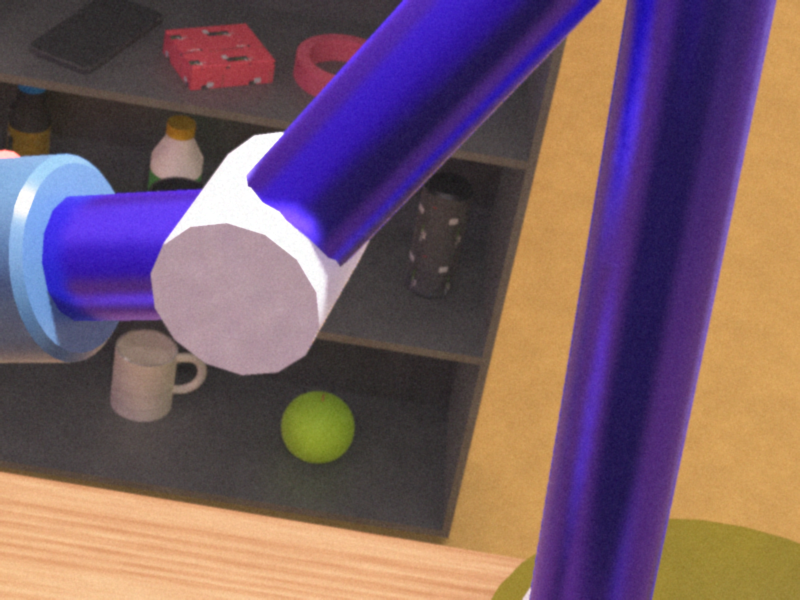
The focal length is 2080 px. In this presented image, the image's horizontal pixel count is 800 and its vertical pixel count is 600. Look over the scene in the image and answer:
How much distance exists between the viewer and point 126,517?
1045 millimetres

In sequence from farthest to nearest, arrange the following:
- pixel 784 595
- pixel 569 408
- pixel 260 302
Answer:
pixel 784 595, pixel 569 408, pixel 260 302

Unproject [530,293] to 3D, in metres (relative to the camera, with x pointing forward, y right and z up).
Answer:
(2.730, 0.171, 0.009)

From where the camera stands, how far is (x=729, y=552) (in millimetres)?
1071

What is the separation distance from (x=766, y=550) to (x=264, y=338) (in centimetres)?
51.4

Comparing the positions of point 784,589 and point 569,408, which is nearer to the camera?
point 569,408

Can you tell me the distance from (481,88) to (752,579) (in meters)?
0.538

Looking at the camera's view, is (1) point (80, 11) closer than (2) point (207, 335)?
No

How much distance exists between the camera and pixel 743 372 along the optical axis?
2.663 metres

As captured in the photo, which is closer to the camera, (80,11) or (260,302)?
(260,302)

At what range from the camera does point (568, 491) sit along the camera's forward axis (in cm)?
67.6

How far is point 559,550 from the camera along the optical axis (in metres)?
0.690

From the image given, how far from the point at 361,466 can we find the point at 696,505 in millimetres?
398

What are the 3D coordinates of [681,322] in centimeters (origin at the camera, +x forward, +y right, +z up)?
(63.1, 8.6, -0.7)

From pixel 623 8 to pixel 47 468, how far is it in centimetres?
155.5

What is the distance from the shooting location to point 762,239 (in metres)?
2.935

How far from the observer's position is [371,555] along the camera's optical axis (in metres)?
1.052

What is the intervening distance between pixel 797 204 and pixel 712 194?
8.118 feet

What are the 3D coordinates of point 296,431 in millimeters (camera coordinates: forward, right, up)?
(2321, -116, -147)

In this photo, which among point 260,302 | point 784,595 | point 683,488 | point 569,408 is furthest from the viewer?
point 683,488

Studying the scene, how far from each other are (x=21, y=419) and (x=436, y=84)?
181.6 cm

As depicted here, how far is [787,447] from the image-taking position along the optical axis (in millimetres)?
2548

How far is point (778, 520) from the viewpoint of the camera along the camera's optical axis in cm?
243.0
